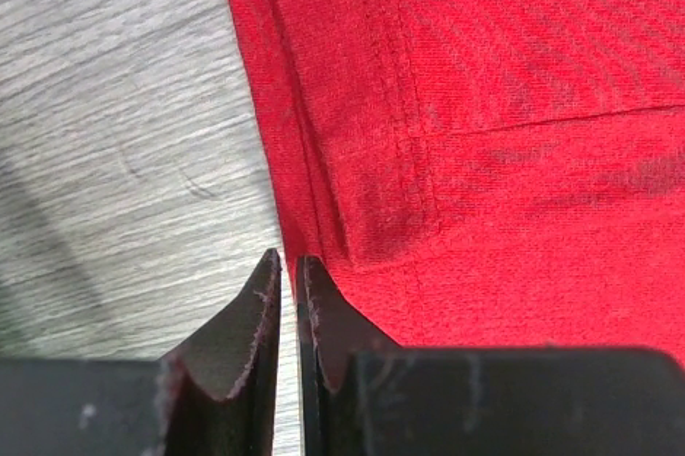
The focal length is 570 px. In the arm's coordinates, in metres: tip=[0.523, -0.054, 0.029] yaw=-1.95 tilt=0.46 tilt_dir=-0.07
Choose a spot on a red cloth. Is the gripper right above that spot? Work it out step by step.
Red cloth: at (505, 38)
Spot straight below the gripper: (296, 244)
Error right in the picture ≈ 0.047 m
Error up in the picture ≈ 0.058 m
Picture right, in the arm's axes = (cos(yaw), sin(yaw)) = (cos(-1.95), sin(-1.95)) = (-0.370, -0.929)
Picture up, in the arm's axes = (-sin(yaw), cos(yaw)) = (0.929, -0.370)
Move = error right × picture right + error up × picture up = 0.047 × (-0.370, -0.929) + 0.058 × (0.929, -0.370) = (0.036, -0.065) m
Target = tip + move = (0.523, -0.054) + (0.036, -0.065) = (0.559, -0.119) m
Length of the move = √(0.036² + (-0.065)²) = 0.074 m
Lined up (within 0.02 m)? 0.074 ≥ 0.02, so no
